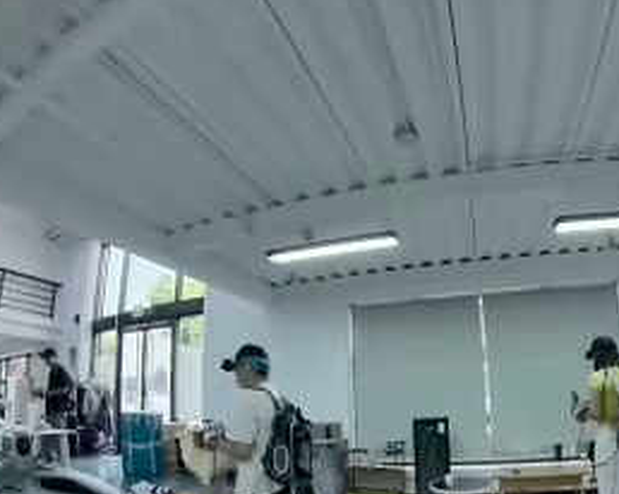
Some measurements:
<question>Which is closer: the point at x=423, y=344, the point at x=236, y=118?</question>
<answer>the point at x=236, y=118</answer>
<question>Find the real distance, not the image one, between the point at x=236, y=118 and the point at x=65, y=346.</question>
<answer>7.48 metres</answer>
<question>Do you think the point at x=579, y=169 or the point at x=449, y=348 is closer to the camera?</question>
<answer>the point at x=579, y=169</answer>
